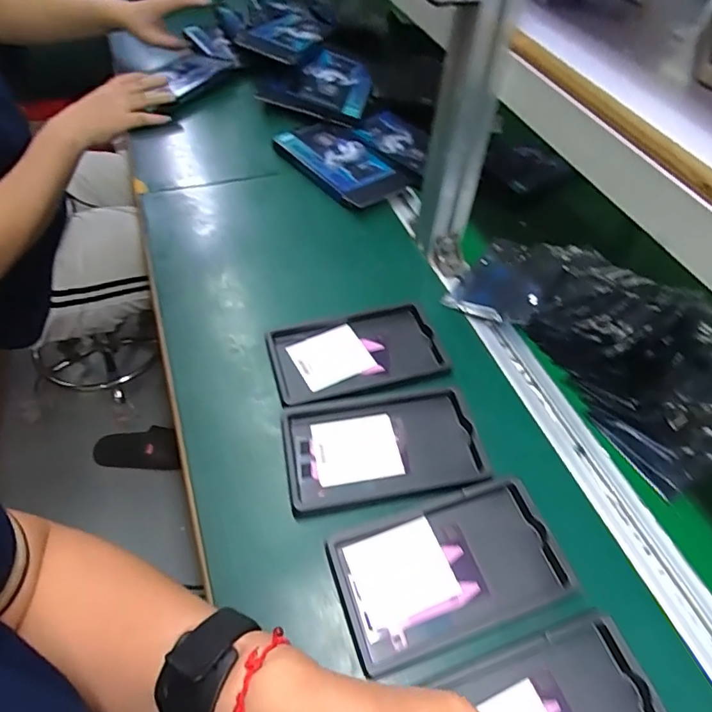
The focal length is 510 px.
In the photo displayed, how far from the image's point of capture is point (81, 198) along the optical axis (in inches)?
36.33

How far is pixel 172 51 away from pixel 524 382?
76.7 cm

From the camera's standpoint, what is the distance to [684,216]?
0.462 m

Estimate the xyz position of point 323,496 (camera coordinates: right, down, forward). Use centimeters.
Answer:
(-2.5, 10.9, 39.1)

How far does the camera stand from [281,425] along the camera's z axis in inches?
16.90

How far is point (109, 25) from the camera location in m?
0.769

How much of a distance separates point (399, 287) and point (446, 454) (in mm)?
320

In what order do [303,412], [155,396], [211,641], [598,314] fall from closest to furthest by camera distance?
[211,641] → [303,412] → [598,314] → [155,396]

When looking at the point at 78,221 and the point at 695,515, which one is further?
the point at 78,221

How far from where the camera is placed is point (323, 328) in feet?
1.633

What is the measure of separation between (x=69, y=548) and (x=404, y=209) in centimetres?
50.1

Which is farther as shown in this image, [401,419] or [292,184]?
[292,184]

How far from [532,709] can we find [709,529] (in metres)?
0.253

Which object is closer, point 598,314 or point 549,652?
point 549,652

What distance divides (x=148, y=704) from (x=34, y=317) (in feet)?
2.460

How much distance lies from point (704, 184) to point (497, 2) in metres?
0.215

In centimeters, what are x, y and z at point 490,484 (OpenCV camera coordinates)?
(10.4, 10.0, 39.3)

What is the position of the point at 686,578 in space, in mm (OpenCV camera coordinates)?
(247, 166, 378)

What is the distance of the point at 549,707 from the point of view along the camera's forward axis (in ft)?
1.038

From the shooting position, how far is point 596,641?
1.091 feet

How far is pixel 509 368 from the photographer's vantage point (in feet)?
1.621

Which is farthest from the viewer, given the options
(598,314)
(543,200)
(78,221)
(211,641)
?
(78,221)

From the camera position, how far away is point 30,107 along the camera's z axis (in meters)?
0.995
